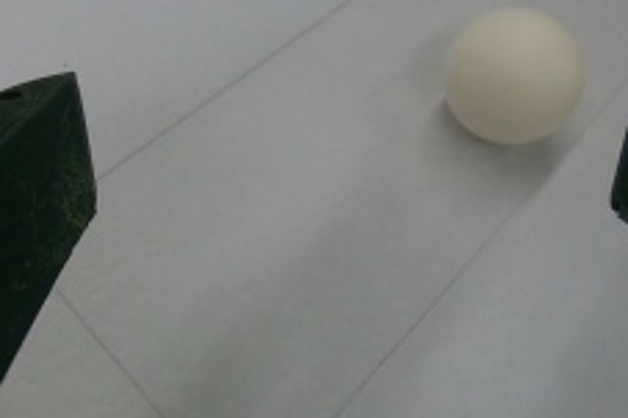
Prompt: What does the white ball at (515, 59) measure across in inches?
Response: 1.4

